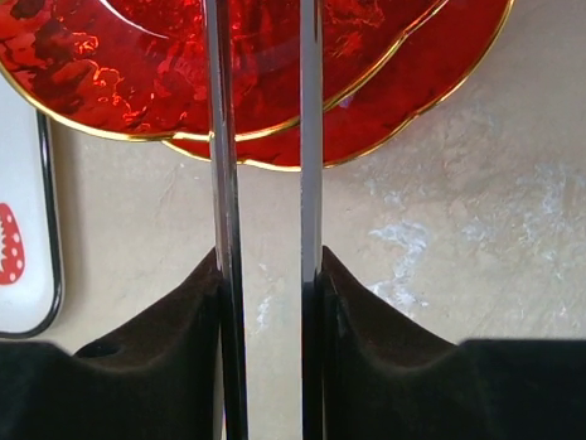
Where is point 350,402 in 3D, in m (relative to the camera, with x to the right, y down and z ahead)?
(0.008, 0.025, 0.070)

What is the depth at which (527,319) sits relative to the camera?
0.951 feet

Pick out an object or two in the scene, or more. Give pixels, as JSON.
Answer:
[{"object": "long metal tweezers", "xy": [223, 146]}]

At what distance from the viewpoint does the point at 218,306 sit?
10.7 centimetres

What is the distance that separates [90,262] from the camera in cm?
33.4

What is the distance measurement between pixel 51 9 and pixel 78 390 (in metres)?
0.160

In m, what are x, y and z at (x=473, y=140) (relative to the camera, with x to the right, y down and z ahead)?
(0.098, -0.043, 0.272)

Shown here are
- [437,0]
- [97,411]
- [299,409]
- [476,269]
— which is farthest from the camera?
[299,409]

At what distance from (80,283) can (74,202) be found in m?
0.057

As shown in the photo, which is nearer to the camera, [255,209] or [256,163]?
[256,163]

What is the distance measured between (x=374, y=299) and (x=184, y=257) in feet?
0.770

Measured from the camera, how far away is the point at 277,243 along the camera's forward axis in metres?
0.306

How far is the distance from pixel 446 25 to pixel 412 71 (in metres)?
0.027

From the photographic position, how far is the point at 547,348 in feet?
0.116

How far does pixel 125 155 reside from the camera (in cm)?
31.1

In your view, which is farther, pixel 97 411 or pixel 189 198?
pixel 189 198

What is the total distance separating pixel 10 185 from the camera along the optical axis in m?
0.327

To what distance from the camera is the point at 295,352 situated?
1.055ft
